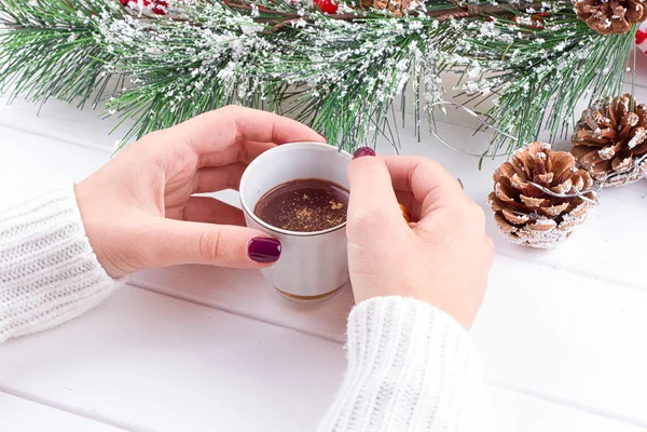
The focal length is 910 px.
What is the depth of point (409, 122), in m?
0.63
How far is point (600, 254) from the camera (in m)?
0.56
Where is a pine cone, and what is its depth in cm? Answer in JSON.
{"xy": [535, 203], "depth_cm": 52.8}
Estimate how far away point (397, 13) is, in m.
0.55
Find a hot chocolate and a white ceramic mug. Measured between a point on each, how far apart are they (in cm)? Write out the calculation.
Hot chocolate: pixel (304, 205), depth ≈ 50.8 cm
White ceramic mug: pixel (300, 248), depth ≈ 47.4 cm
Difference across the image ≈ 2.3 cm
Depth difference = 50.8 - 47.4 = 3.4 cm
Distance = sqrt(difference across the image^2 + depth difference^2) = sqrt(2.3^2 + 3.4^2) = 4.1 cm
